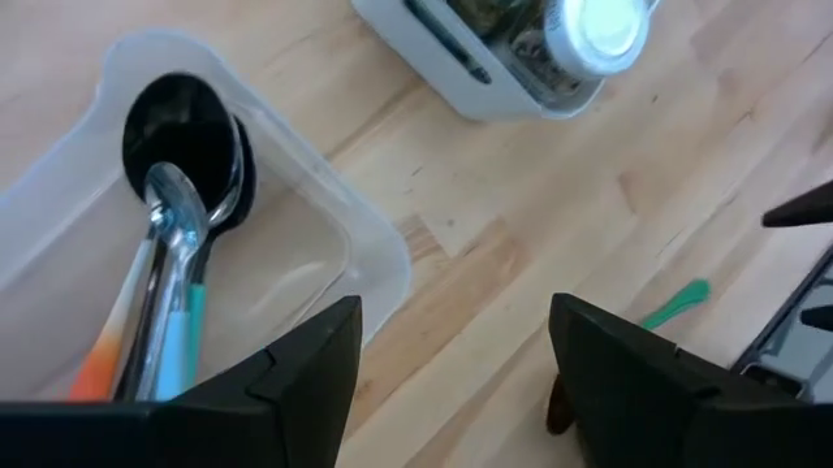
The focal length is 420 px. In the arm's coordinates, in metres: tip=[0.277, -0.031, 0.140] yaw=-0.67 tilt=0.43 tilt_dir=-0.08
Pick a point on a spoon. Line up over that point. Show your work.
Spoon: at (172, 196)
Going straight down, the gripper lands at: (346, 243)
Error right in the image: about -0.083 m
Error up in the image: about 0.030 m
Image right, in the arm's axes = (cos(yaw), sin(yaw)) = (cos(-0.67), sin(-0.67)) = (0.784, -0.621)
Image up, in the arm's axes = (-sin(yaw), cos(yaw)) = (0.621, 0.784)
Move = error right * image right + error up * image up = -0.083 * (0.784, -0.621) + 0.030 * (0.621, 0.784) = (-0.046, 0.075) m
New position = tip + move = (0.277, -0.031) + (-0.046, 0.075) = (0.231, 0.044) m
Length of the move = sqrt((-0.046)^2 + 0.075^2) = 0.088 m
Lined up before moving (within 0.02 m)? 0.088 >= 0.02, so no
